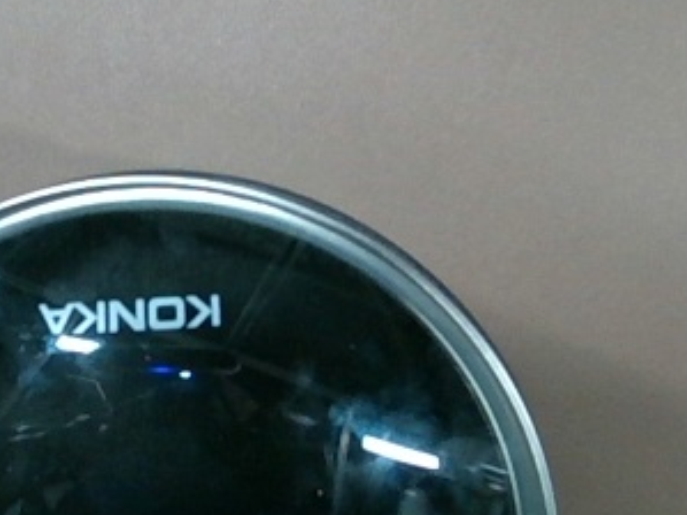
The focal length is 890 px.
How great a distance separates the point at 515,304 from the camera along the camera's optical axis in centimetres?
28.5

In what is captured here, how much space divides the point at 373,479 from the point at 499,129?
127mm

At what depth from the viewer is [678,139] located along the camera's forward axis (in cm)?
28.4

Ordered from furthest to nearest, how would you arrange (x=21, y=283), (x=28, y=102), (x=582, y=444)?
(x=582, y=444) > (x=28, y=102) > (x=21, y=283)

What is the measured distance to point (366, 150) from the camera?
270 mm

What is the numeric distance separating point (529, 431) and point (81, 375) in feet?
0.30

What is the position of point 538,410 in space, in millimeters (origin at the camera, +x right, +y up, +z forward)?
(59, -47, 291)

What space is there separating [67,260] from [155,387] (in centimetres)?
3.1

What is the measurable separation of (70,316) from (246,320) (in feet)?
0.12

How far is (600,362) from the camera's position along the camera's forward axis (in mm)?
292

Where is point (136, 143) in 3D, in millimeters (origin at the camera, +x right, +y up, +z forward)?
(-62, 34, 259)

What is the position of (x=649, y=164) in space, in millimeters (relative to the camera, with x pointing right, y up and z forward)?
(91, 29, 284)

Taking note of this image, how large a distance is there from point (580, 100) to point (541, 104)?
0.01 meters

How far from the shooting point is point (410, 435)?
19.0cm

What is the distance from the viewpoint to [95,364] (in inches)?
6.89

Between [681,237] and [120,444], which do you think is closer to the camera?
[120,444]

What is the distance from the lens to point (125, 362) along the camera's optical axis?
17.5 cm

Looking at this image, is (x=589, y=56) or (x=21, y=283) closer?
(x=21, y=283)

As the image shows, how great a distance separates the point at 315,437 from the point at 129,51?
13.2 centimetres

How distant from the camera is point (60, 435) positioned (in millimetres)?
176

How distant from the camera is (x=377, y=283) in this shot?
185mm

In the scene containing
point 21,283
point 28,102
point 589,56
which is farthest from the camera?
point 589,56
